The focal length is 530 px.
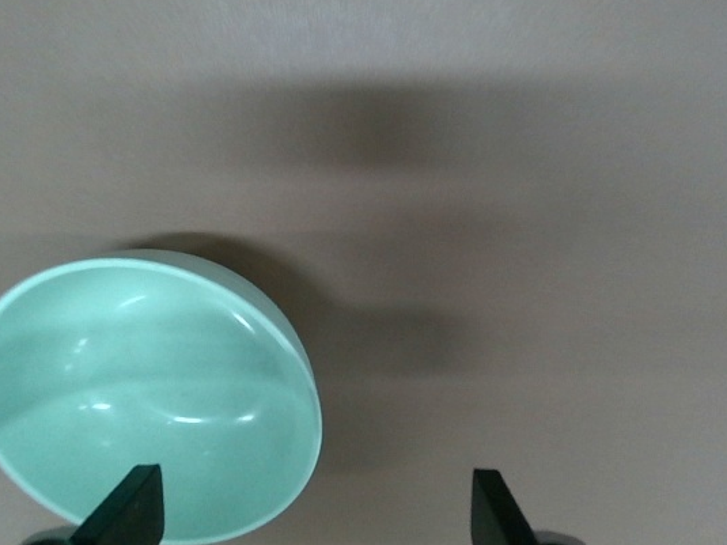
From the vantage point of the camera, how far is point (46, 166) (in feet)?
0.705

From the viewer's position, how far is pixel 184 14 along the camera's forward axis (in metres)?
0.193

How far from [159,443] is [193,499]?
0.108ft

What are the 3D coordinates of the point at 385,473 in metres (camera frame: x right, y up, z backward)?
(0.012, -0.107, -0.276)

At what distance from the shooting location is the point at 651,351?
245 millimetres

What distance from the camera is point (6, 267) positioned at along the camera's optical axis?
23.4 cm

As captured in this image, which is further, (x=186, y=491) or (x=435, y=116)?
(x=186, y=491)

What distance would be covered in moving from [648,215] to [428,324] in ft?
0.338

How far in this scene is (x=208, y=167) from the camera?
0.214m

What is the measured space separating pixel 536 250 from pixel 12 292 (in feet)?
0.665

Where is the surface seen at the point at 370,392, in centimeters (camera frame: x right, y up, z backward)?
(0.3, -5.9, -25.6)

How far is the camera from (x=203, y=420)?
256 mm

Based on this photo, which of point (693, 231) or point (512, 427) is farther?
point (512, 427)

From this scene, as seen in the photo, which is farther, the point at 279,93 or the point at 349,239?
the point at 349,239

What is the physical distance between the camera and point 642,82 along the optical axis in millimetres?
200

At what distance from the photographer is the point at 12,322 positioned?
19.7 centimetres

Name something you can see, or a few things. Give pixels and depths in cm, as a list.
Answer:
- green bowl [148, 381]: 25.0 cm

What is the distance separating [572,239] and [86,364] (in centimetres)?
22.2
